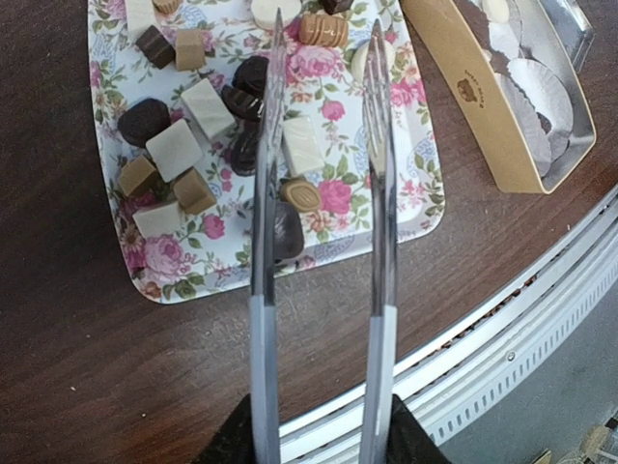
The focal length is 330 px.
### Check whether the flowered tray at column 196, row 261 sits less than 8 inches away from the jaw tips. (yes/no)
yes

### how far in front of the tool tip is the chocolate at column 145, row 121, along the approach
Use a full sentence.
The axial distance from the jaws to the chocolate at column 145, row 121 is 4.3 inches.

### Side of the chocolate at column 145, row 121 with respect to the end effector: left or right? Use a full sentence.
To bring the tool in line with the chocolate at column 145, row 121, nudge it left.

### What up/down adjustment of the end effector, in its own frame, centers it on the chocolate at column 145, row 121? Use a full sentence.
For the arm to point straight at the chocolate at column 145, row 121, its up/down shift in the gripper frame is 3.3 inches up.

